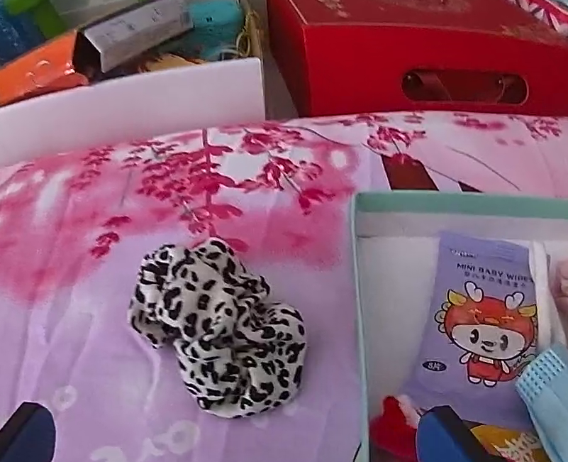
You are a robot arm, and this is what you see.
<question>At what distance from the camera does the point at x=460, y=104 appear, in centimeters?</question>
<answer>I'd say 40.1 cm.</answer>
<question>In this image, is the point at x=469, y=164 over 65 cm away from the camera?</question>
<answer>no</answer>
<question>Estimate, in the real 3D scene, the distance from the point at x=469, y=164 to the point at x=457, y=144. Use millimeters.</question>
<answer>Best guess: 23 mm.</answer>
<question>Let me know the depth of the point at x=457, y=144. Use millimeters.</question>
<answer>About 293 mm.</answer>
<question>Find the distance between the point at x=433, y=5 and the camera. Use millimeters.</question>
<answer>Close to 428 mm.</answer>
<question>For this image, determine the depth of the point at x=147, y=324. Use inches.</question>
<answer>Looks like 6.7 in.</answer>
